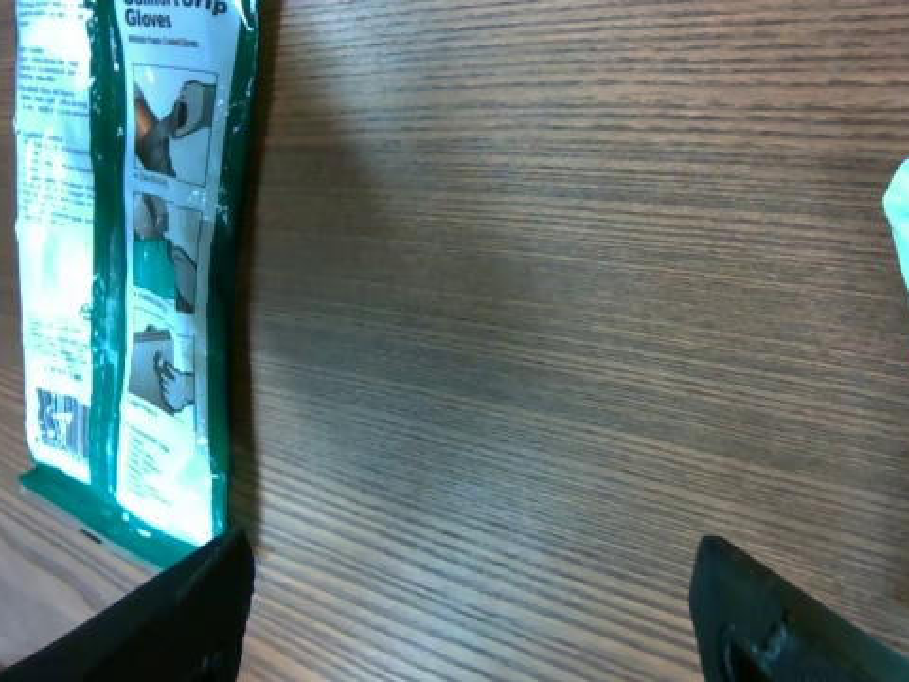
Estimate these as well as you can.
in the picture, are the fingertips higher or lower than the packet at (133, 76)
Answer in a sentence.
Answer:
In the picture, the fingertips appear lower than the packet at (133, 76).
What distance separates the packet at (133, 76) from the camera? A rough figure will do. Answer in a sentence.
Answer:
It's 229 mm away.
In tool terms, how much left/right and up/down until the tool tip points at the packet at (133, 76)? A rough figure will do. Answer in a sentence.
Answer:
Translate 128 mm left and 66 mm up.
